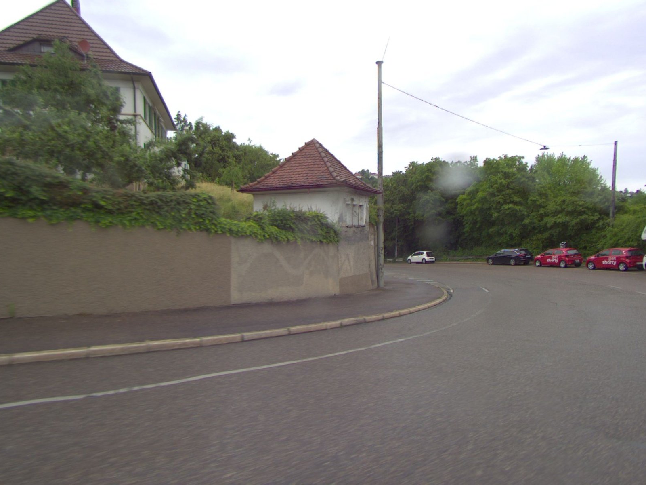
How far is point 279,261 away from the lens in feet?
37.7

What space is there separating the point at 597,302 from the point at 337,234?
28.4 feet

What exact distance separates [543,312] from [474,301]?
298cm

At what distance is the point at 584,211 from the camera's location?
35363 mm

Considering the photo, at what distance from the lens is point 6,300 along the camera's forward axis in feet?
22.3

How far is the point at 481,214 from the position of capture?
4653 centimetres

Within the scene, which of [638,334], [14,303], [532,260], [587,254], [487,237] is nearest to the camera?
[14,303]

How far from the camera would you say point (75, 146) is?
10.5 meters

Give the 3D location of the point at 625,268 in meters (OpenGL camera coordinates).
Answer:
(19.47, -1.64, -26.25)

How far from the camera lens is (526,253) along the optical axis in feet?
121

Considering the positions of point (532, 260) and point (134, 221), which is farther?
point (532, 260)

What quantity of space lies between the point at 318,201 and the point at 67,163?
7.87m

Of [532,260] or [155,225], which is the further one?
[532,260]

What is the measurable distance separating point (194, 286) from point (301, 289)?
4011mm

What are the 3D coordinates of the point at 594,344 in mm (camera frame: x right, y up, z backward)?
(4710, -1710, -7047)

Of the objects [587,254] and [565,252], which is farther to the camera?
[565,252]

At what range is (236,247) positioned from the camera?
1023 cm

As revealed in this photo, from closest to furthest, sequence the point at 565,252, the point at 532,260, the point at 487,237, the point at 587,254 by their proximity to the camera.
the point at 587,254, the point at 565,252, the point at 532,260, the point at 487,237

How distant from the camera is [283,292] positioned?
11595 millimetres

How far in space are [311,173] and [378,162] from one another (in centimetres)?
591

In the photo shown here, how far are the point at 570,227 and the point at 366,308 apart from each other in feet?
106

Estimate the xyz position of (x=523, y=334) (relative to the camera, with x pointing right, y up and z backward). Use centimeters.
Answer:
(398, -176, -803)

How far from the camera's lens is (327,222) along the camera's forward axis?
13.8 m
